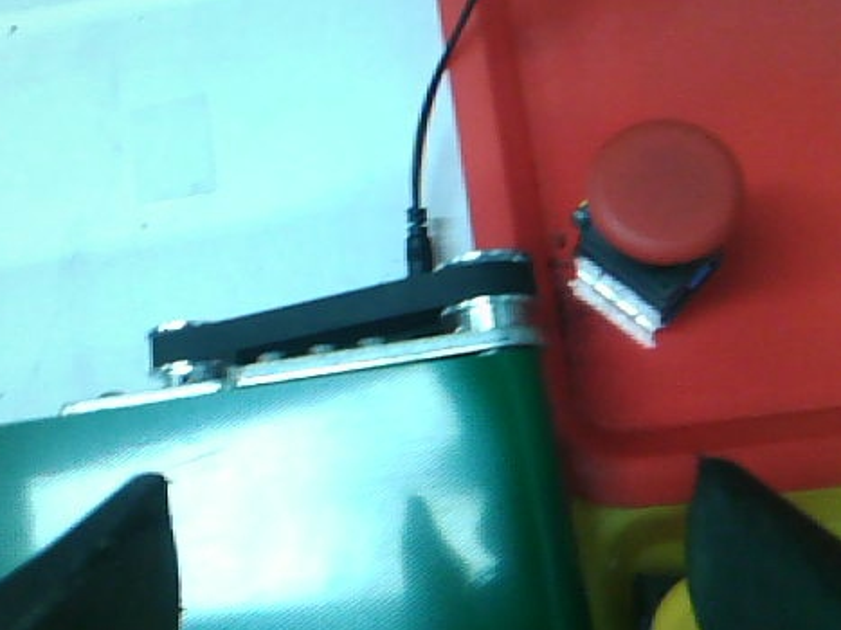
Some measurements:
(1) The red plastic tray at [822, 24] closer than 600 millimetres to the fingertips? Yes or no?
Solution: Yes.
